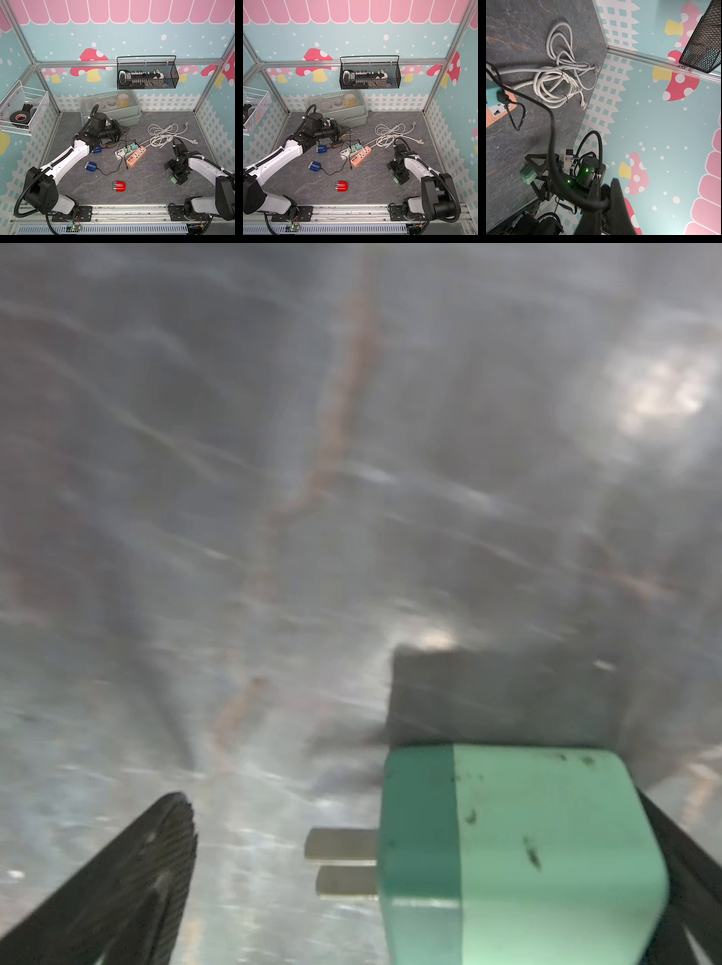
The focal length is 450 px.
If I'm looking through this camera, how far away is the green adapter seen at [525, 853] (centimeters)?

7.4 cm

If I'm looking through this camera, how far away is the surface at [83, 717] (centimeters)?

10.9 cm

If I'm looking through this camera, how far away is the surface at [73, 381] (centimeters)?

6.6 cm

If I'm looking through this camera, how far away is the surface at [72, 719] (centimeters)?

10.9 cm

If I'm looking through this camera, how far away is the surface at [488, 649] (centimeters)?

8.0 cm

If I'm looking through this camera, how far away is the surface at [604, 488] (centimeters)?

6.1 cm

Can you tell how far the surface at [594, 667] is from the camera (centimeters)?

7.9 cm

